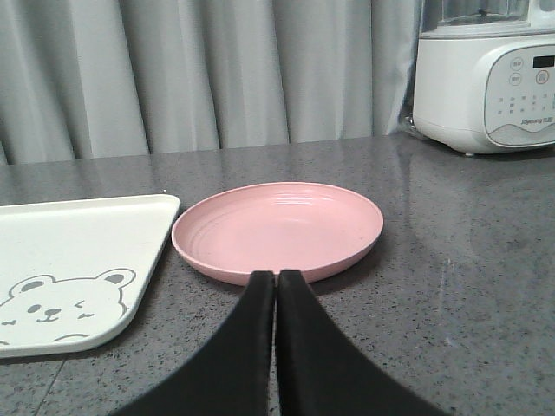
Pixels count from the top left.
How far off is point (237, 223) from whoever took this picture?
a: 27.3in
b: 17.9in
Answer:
b
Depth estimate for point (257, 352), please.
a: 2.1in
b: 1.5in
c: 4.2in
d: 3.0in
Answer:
d
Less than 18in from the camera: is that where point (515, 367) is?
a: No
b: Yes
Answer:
b
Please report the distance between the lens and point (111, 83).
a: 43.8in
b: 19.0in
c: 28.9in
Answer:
c
